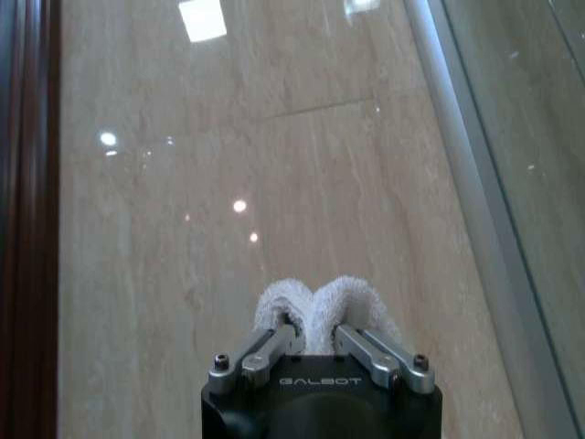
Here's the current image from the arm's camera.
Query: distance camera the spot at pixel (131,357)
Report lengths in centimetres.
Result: 36.7 centimetres
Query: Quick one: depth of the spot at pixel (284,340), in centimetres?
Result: 15.9 centimetres
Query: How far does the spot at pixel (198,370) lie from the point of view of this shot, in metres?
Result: 0.360 metres
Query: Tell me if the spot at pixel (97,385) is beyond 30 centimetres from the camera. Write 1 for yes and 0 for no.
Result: 1
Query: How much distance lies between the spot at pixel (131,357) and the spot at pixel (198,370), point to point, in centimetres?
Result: 8.7 centimetres
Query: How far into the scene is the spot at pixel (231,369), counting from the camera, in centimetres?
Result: 13.2 centimetres
